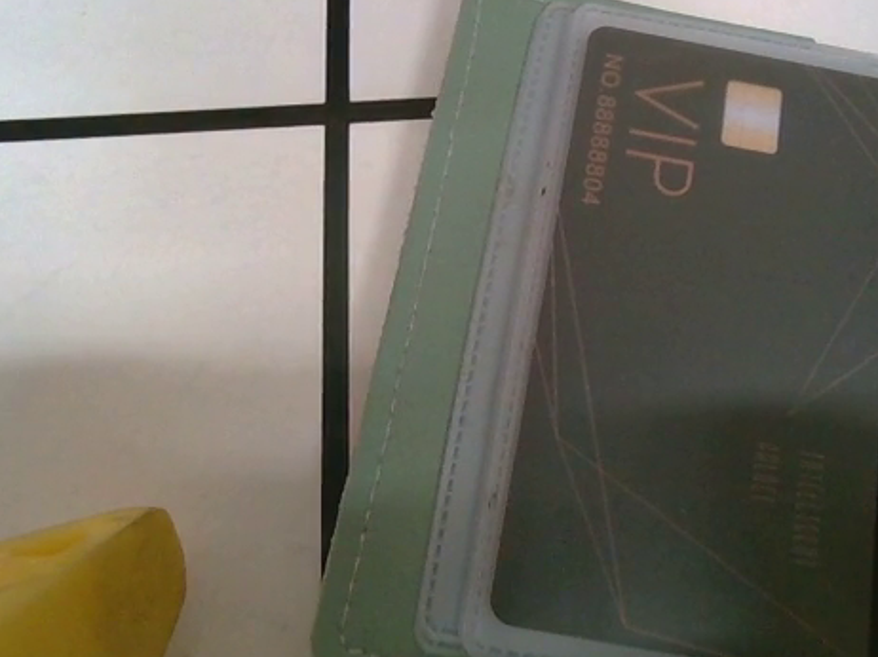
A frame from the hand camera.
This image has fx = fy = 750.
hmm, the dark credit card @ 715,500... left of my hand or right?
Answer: right
